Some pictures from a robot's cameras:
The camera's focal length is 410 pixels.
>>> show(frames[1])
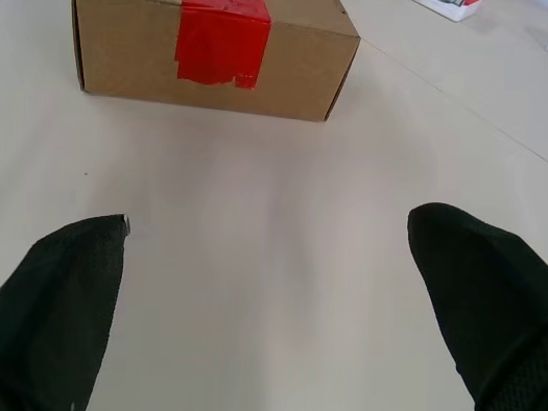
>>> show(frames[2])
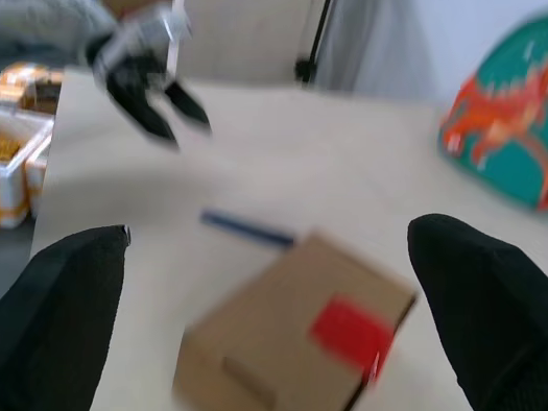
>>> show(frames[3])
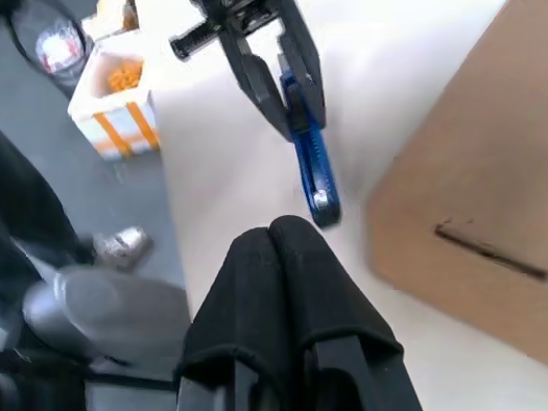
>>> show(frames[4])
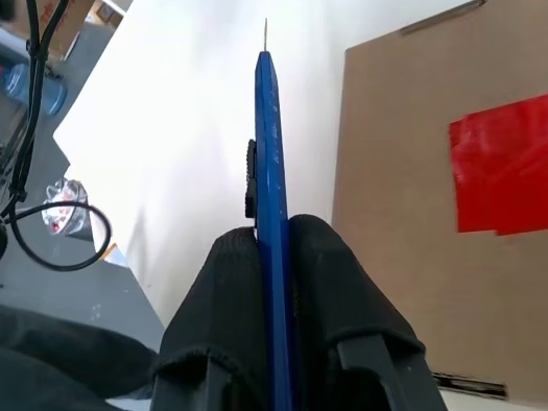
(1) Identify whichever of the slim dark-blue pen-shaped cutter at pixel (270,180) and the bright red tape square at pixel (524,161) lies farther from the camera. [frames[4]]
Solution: The bright red tape square
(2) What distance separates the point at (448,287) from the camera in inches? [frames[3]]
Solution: 7.2 inches
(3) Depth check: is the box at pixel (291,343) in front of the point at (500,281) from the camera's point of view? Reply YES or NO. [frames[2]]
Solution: NO
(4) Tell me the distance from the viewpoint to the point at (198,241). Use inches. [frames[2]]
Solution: 14.9 inches
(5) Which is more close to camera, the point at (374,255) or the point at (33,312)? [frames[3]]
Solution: The point at (374,255)
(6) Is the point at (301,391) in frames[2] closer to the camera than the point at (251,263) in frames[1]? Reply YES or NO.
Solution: NO
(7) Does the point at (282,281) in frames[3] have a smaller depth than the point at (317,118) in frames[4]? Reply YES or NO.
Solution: YES
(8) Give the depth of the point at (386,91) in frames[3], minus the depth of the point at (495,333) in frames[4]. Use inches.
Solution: 5.3 inches
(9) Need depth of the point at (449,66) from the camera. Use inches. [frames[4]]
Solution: 6.9 inches
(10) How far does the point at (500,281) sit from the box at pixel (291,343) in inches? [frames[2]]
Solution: 7.2 inches
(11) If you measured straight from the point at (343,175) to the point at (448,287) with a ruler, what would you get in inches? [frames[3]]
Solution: 3.3 inches
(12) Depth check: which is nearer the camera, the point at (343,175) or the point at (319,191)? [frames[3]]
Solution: The point at (319,191)
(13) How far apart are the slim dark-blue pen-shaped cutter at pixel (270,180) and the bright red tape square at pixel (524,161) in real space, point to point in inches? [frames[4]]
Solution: 4.2 inches
